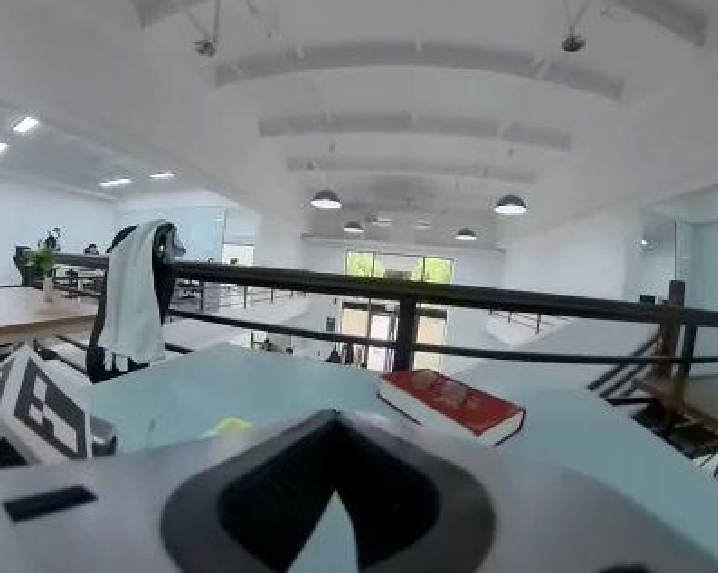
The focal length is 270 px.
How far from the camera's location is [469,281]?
20.256ft

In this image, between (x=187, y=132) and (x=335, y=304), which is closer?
(x=187, y=132)

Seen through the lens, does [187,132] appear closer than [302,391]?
No

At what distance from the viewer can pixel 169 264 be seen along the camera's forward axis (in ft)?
2.554

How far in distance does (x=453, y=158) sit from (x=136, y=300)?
17.829 ft

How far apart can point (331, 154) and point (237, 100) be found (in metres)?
2.076

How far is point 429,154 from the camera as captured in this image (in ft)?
15.830

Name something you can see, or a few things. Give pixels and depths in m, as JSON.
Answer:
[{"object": "dark railing", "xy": [501, 302], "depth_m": 0.877}]

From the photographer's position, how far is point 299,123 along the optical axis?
14.149 ft

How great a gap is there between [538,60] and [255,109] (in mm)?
4172

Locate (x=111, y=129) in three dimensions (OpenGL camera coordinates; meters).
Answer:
(-2.457, 1.574, -1.881)

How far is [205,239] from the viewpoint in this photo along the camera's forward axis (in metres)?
4.694

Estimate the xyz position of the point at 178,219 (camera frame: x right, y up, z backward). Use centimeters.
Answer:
(-348.9, 129.4, -458.4)

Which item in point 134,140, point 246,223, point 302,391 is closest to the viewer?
point 302,391

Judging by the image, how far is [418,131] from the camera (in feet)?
13.430

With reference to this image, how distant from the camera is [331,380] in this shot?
26.67 inches

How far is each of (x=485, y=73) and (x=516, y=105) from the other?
859 millimetres

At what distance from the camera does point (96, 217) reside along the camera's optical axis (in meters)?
4.020
